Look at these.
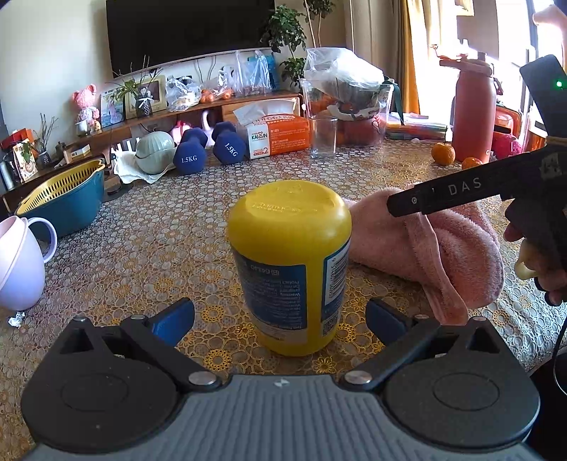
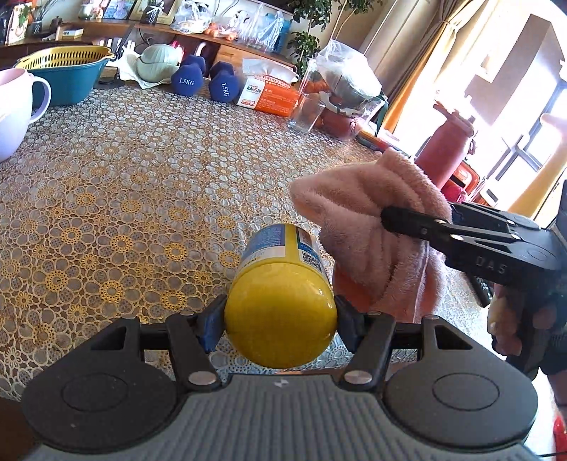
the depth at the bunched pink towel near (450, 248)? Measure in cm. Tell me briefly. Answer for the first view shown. About 18.2 cm from the camera.
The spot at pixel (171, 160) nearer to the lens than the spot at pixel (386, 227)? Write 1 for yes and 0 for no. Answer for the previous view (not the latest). 0
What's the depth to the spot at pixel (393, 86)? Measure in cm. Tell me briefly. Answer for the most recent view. 142.6 cm.
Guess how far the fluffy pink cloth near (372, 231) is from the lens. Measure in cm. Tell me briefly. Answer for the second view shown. Around 18.4 cm.
